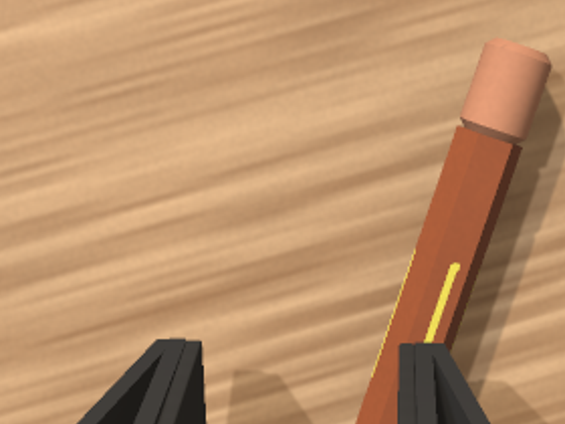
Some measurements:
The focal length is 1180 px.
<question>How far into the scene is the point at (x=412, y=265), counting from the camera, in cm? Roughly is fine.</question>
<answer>Roughly 14 cm from the viewpoint.</answer>
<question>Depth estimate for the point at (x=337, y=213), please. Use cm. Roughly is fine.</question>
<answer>About 14 cm from the camera.</answer>
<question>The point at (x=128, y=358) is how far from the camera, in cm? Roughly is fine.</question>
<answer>15 cm or so.</answer>
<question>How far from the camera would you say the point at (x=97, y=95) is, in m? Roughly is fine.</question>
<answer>The camera is 0.14 m from the point at (x=97, y=95).</answer>
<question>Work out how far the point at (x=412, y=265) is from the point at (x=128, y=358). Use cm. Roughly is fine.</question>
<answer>Approximately 4 cm.</answer>
